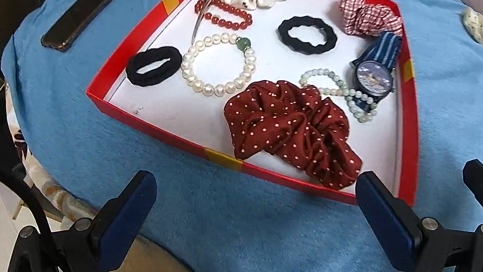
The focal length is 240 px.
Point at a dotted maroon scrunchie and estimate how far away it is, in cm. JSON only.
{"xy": [289, 133], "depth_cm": 13.9}
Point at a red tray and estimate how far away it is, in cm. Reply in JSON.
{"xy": [410, 138], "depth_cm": 16.4}
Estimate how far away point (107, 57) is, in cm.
21.5
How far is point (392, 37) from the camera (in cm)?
20.0
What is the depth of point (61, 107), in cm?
18.3
